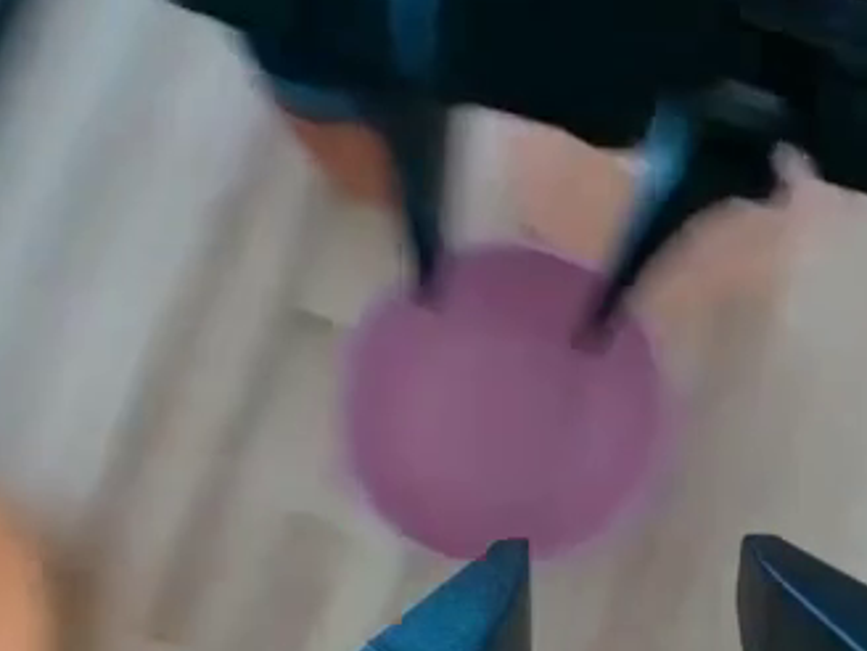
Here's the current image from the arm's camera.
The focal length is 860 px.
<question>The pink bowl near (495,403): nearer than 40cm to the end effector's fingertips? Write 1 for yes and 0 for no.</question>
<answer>1</answer>
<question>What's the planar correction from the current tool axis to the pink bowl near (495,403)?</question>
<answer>left: 3.2cm, then down: 8.2cm</answer>
